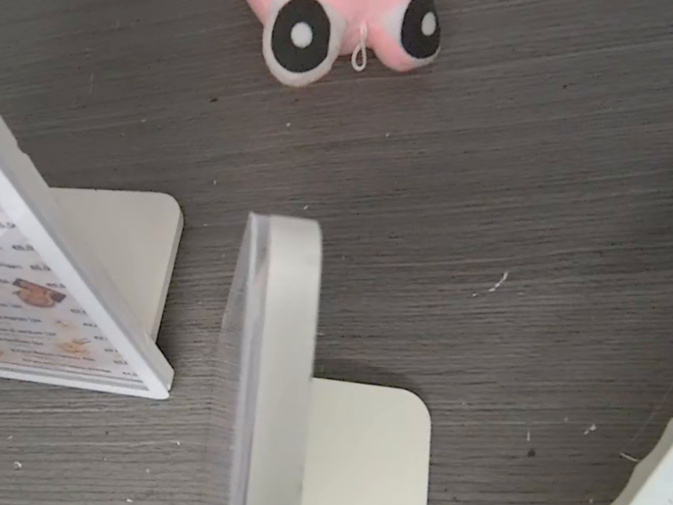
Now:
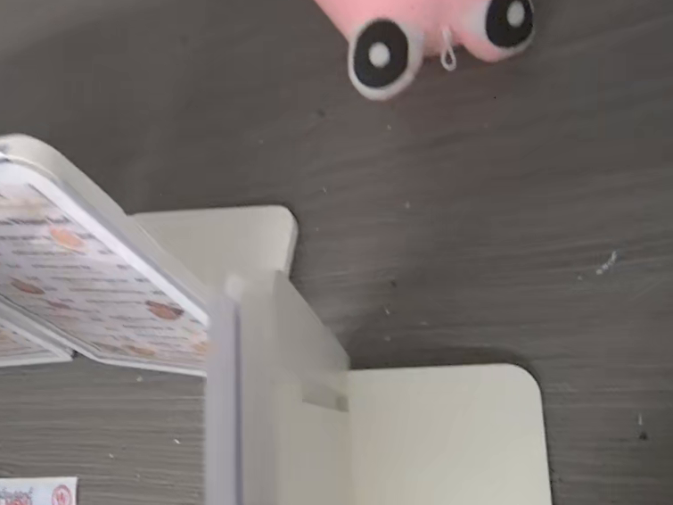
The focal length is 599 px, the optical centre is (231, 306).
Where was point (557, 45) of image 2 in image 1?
[455, 66]
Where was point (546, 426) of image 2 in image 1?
[435, 446]
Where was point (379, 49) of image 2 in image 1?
[302, 29]
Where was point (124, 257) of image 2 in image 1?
[7, 209]
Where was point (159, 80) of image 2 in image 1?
[15, 34]
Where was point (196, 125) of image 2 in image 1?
[61, 91]
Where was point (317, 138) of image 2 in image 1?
[208, 125]
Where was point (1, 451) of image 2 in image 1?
out of view
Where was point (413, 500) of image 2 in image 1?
out of view
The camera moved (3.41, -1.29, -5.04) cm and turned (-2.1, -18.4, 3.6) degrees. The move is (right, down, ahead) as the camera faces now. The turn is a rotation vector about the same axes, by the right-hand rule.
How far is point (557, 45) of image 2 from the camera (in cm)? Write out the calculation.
Same point in image 1: (455, 66)
Lens distortion: small, but non-square pixels can throw off triangulation
Estimated depth ~ 30.7 cm
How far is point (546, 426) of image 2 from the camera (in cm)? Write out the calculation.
Same point in image 1: (435, 446)
Lens distortion: small, but non-square pixels can throw off triangulation
Estimated depth ~ 28.5 cm
